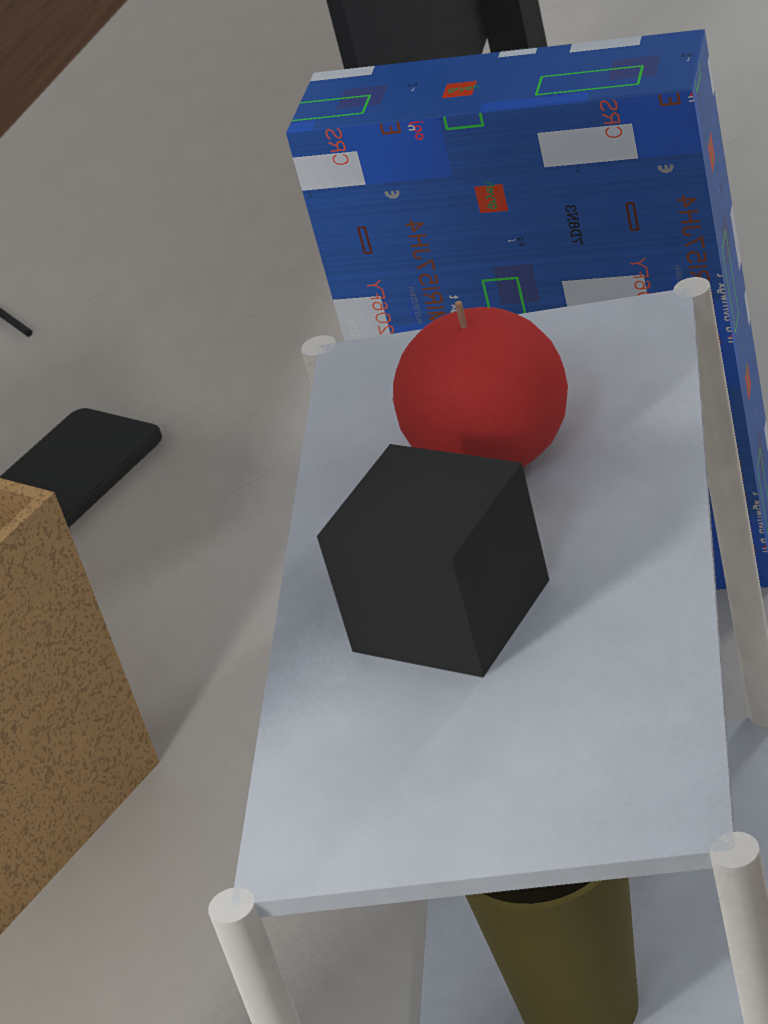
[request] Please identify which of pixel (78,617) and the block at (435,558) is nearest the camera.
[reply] The block at (435,558).
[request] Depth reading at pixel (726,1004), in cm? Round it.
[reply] ~94 centimetres.
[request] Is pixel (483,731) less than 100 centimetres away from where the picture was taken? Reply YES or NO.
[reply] YES.
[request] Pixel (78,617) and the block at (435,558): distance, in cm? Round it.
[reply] ~37 centimetres.
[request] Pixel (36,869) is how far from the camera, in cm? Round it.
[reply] ~109 centimetres.
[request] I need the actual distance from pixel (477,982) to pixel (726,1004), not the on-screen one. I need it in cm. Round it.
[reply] ~11 centimetres.
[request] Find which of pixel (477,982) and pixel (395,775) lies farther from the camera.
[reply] Pixel (477,982).
